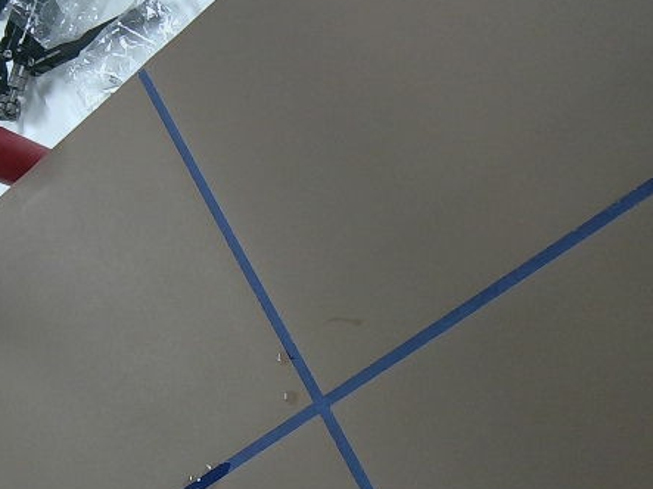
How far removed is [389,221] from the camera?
56.4 centimetres

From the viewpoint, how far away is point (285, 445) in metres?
0.561

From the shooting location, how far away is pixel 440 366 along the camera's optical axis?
0.525 meters

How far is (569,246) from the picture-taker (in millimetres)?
506

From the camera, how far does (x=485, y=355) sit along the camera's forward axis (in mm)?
514

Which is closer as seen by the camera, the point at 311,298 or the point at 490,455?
the point at 490,455

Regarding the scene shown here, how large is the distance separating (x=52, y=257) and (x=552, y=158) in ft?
1.624

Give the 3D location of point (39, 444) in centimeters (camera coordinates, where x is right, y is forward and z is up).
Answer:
(-28.6, 66.1, -19.9)

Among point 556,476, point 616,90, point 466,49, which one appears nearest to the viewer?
point 556,476

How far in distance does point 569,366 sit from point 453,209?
5.63 inches

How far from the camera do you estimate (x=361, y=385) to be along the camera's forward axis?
0.546 metres

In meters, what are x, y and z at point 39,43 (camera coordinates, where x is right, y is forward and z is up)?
(-0.374, 0.871, 0.262)

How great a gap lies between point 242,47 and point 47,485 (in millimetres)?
465

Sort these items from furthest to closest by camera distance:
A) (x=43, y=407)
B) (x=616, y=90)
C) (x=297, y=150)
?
(x=43, y=407) > (x=297, y=150) > (x=616, y=90)

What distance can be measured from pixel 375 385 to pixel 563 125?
9.54 inches

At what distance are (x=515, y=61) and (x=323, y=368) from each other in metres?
0.287

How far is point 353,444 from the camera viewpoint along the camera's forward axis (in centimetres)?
53.9

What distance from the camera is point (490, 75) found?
0.555m

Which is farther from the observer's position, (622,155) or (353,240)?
(353,240)

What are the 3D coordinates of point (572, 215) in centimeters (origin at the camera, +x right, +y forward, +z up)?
(17.7, 51.0, 2.1)

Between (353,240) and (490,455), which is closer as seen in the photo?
(490,455)

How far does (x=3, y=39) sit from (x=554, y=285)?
756mm

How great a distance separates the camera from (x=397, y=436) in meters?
0.527
